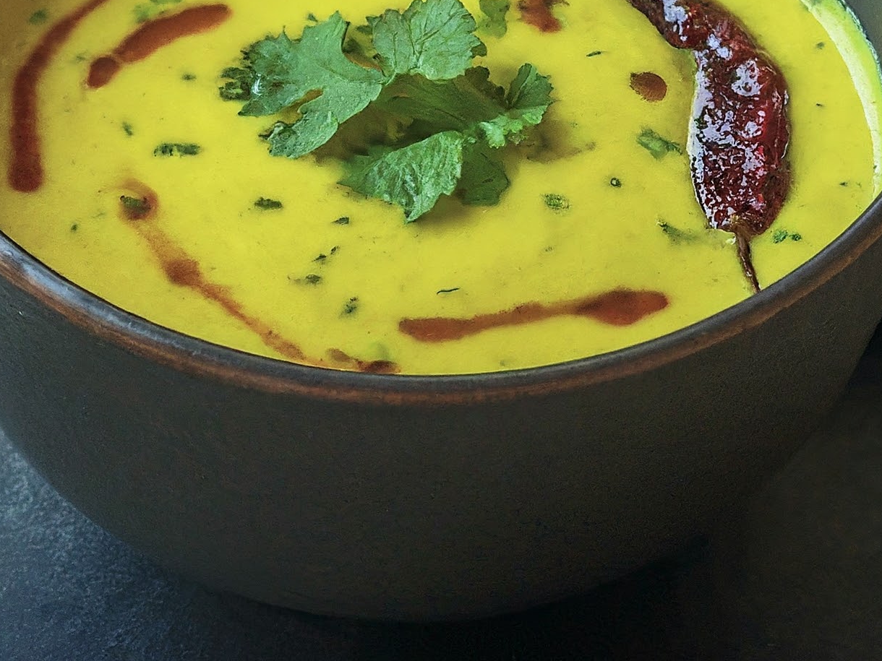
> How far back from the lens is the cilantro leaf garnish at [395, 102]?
0.330 m.
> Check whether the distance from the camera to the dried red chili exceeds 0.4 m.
No.
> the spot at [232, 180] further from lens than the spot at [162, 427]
Yes.
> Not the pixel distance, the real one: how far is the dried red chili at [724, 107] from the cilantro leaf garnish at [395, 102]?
0.047 m.
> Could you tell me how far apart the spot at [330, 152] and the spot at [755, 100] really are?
0.060 m.
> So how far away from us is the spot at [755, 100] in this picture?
0.340 m.
